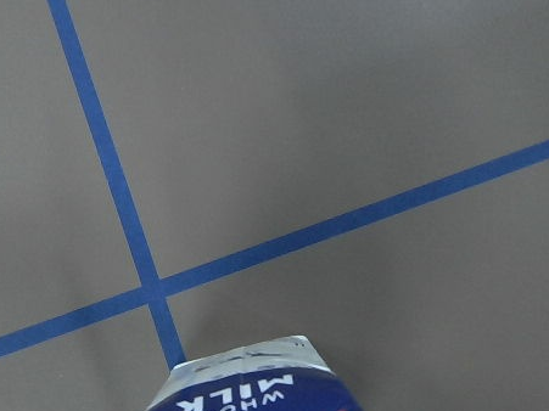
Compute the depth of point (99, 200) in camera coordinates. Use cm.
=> 30.9 cm
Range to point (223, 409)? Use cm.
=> 17.3 cm
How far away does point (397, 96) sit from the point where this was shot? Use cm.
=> 32.6 cm
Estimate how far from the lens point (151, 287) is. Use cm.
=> 30.4 cm
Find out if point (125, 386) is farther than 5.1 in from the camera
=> Yes
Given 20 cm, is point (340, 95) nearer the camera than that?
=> No
